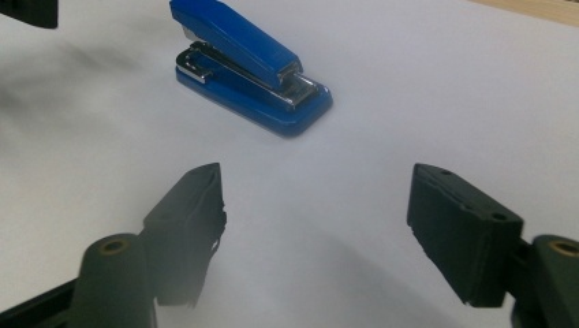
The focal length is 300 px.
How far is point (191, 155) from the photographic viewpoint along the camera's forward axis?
0.195m

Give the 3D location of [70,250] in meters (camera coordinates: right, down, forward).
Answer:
(-0.117, 0.047, 0.158)

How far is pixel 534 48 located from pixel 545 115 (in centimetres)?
8.2

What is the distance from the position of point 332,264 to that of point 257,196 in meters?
0.056

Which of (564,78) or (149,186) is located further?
(564,78)

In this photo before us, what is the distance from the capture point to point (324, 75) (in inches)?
9.31

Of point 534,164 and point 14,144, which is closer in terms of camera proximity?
point 534,164

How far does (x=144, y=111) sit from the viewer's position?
22.8 cm

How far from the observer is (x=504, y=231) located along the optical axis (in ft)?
0.215

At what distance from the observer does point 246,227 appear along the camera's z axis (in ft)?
0.517

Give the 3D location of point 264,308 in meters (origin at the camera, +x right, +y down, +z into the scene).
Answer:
(-0.011, 0.064, 0.131)

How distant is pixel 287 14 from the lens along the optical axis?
31.1 cm

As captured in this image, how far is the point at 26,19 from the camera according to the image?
0.615ft

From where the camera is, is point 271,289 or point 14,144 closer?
point 271,289

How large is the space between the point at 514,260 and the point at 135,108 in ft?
0.806

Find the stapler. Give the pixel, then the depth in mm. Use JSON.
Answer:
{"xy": [249, 64], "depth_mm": 193}

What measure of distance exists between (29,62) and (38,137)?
0.132 metres

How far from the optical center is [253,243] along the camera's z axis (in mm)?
151
